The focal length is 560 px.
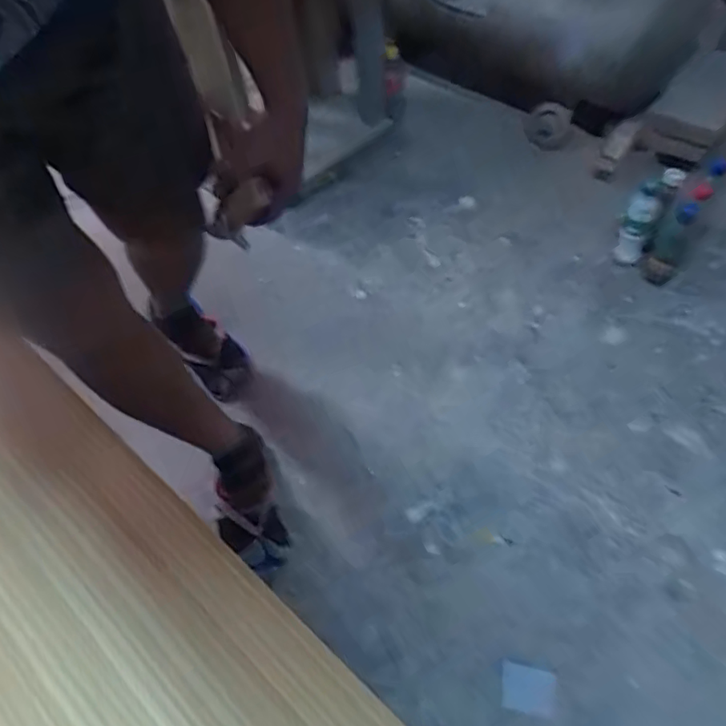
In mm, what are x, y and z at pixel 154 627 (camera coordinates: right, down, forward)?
(-161, 204, 433)

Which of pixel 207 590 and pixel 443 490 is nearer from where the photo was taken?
pixel 207 590

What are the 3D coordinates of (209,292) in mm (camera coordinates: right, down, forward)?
(-336, -155, 1228)

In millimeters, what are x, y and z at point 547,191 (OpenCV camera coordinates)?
(495, -460, 1501)

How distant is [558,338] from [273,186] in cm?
77.6

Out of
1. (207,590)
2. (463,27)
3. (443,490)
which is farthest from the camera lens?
(463,27)

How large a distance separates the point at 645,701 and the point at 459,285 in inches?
31.43

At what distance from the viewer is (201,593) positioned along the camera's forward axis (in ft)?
1.454

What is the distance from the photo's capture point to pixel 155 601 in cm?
44.4

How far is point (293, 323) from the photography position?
124.5 centimetres

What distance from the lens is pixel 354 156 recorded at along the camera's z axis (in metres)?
1.685

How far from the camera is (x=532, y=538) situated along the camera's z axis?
34.94 inches

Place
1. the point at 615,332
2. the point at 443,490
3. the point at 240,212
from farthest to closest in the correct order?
the point at 615,332
the point at 443,490
the point at 240,212

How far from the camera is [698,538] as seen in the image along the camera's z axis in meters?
0.895

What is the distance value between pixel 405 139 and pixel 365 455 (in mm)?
1104

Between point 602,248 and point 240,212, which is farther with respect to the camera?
point 602,248

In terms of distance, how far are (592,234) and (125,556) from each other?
1256 mm

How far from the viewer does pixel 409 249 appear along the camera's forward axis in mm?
1346

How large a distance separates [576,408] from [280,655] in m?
0.817

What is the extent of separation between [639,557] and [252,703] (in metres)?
0.712

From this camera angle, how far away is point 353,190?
1.625 meters

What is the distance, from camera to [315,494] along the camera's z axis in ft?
3.271

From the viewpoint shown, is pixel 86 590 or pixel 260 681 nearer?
pixel 260 681
